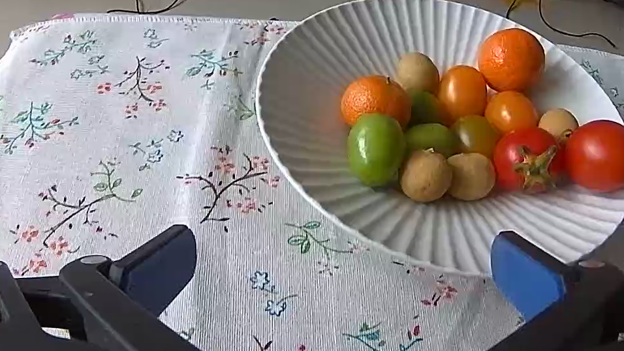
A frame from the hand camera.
Once the image is turned upside down by a half-turn rotation, is the red tomato at column 603, row 150 on the left or right of the green fruit at column 378, row 138?
A: right
B: left
B
Which side of the green fruit at column 378, row 138, right or left in the camera view, faces away from the red tomato at column 603, row 150?
A: left
B: right
A
